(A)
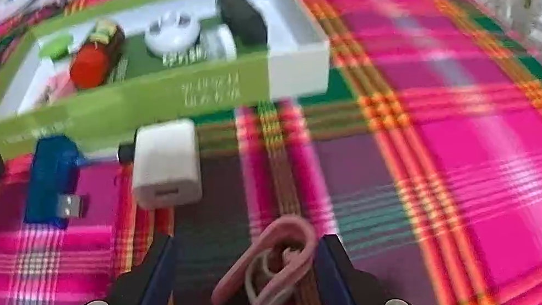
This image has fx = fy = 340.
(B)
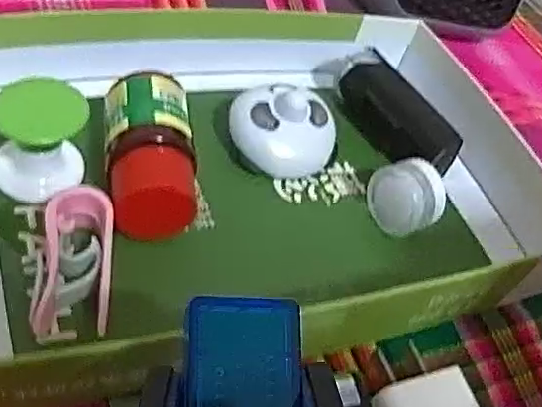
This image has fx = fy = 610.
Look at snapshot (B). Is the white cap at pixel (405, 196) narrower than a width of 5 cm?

Yes

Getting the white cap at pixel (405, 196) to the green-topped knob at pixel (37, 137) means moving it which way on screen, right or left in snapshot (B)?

Left

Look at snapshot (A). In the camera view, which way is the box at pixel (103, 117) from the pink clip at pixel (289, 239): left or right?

Left

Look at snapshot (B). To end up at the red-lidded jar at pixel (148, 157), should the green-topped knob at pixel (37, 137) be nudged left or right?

Right

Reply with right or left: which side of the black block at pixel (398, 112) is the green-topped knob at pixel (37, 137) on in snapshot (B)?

Left

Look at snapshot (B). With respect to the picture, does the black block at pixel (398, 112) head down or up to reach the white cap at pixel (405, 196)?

Down

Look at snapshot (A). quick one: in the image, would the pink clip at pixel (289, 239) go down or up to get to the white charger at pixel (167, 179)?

Up

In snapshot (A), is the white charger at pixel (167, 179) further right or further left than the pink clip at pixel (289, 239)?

Left

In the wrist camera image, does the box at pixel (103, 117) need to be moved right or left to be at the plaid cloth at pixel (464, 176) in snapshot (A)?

Right

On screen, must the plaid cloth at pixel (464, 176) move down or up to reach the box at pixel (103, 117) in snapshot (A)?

Up

